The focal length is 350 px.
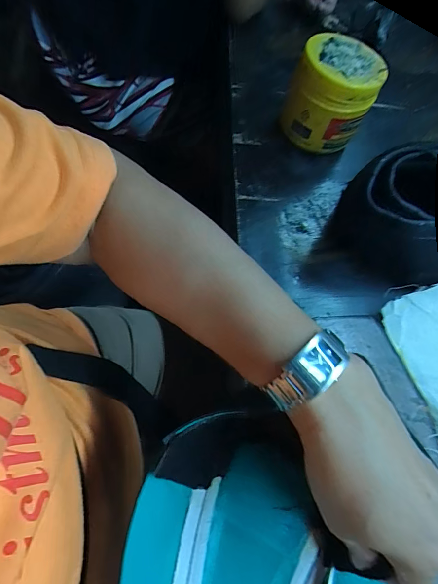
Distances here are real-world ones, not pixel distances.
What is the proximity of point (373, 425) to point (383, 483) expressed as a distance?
26 mm

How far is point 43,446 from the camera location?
223 millimetres

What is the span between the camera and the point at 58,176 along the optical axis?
194mm

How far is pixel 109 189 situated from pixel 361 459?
20.5 cm

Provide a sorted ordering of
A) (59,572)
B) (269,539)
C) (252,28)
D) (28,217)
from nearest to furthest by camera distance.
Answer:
(28,217) < (59,572) < (269,539) < (252,28)

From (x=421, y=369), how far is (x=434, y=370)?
0.012 meters

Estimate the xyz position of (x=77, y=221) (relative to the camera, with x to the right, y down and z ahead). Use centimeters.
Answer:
(-8.5, -4.2, 20.7)

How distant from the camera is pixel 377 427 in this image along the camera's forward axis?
17.3 cm

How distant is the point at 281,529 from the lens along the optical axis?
0.255 m

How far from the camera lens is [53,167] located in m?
0.192

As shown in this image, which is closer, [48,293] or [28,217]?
[28,217]

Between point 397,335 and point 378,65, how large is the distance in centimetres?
27.3

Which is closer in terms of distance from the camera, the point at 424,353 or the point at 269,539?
the point at 269,539

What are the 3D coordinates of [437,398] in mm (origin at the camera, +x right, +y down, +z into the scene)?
(199, 97, 316)

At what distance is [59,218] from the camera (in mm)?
197

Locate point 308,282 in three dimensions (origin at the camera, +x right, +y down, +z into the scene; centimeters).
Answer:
(9.4, -1.0, 36.6)

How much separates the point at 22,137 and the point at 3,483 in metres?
0.196

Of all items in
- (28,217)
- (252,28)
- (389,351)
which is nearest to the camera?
(28,217)

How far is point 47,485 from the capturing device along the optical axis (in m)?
0.209

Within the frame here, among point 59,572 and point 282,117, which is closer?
point 59,572

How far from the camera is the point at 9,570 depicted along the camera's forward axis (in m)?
0.177

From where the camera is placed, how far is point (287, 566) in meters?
0.246

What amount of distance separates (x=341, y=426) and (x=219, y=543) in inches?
5.89
